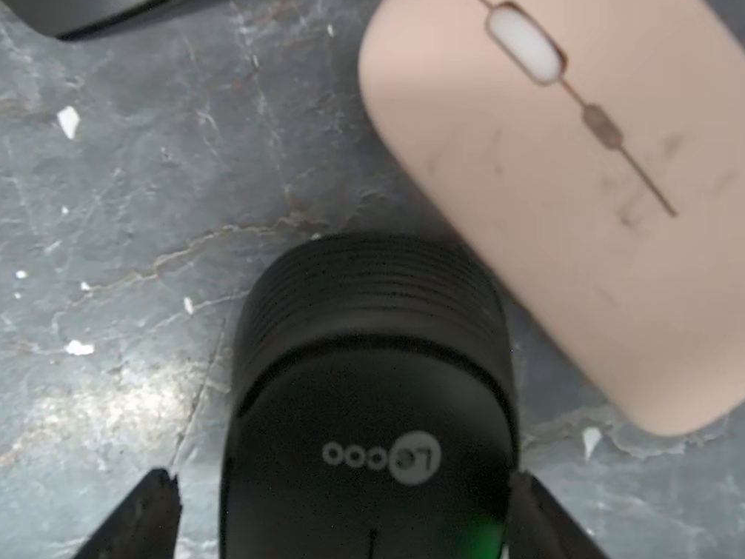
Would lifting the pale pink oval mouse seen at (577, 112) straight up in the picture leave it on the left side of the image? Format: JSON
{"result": "no"}
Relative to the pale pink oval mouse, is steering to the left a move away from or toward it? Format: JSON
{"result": "away from"}
